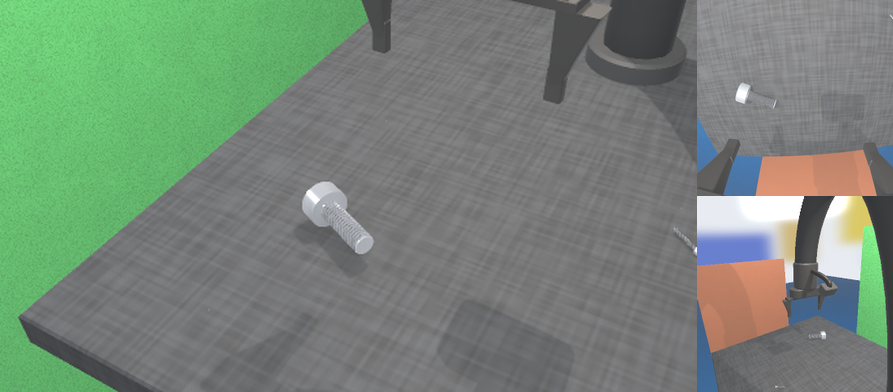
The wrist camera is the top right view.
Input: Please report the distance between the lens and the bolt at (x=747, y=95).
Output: 243 mm.
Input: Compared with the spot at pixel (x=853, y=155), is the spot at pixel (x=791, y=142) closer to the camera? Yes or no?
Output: Yes.
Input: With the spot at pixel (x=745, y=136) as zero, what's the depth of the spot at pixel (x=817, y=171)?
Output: 347 mm.
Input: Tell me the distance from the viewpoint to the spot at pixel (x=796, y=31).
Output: 212 mm.
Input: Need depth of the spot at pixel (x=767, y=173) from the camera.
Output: 687 mm.
